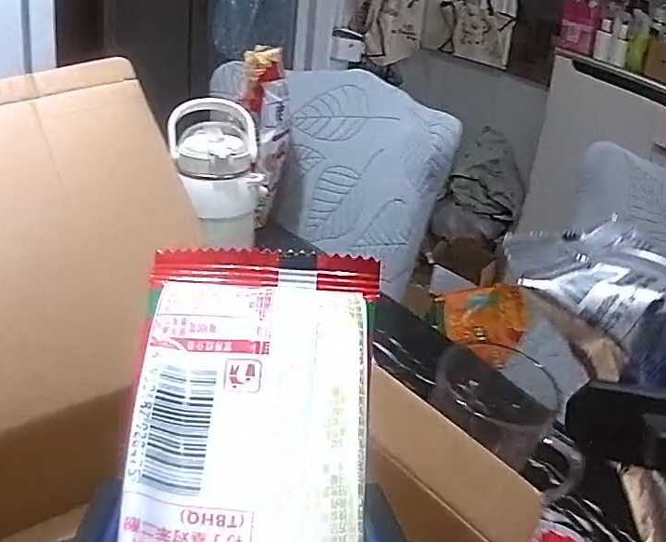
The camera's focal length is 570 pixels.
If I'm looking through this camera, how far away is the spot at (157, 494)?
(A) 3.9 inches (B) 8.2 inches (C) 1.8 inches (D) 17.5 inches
A
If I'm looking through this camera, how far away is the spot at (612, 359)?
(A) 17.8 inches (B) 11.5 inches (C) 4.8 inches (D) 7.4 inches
C
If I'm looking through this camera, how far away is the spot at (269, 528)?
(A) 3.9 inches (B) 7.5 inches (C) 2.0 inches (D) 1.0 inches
A
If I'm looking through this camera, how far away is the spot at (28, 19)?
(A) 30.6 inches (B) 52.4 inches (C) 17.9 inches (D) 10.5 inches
A
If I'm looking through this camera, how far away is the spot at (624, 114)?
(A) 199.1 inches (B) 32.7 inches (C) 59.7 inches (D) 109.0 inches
C
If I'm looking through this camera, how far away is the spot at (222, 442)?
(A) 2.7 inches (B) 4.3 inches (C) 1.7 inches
B
